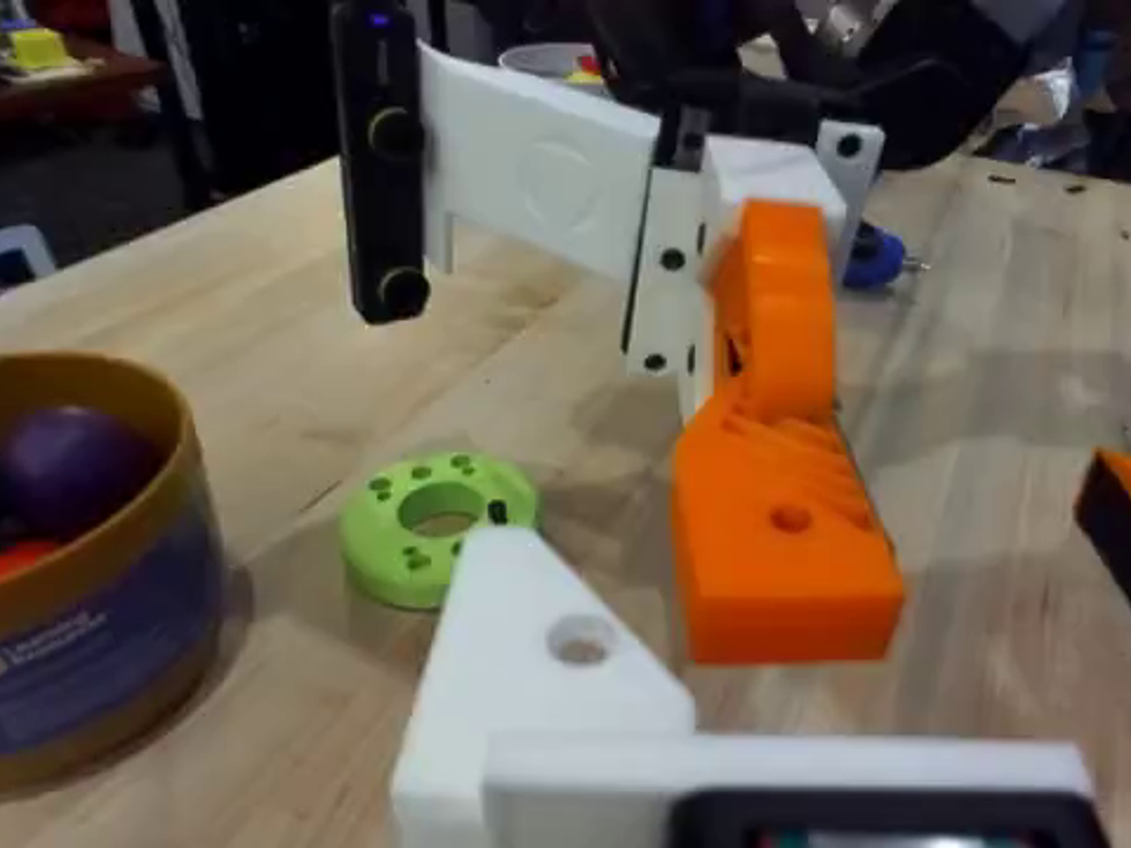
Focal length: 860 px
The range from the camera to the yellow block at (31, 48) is 1.354 m.
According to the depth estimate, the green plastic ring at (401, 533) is 0.371 m from the camera.
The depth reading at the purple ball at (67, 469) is 0.297 m.
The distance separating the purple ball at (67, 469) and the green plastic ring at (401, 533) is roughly 0.121 m.
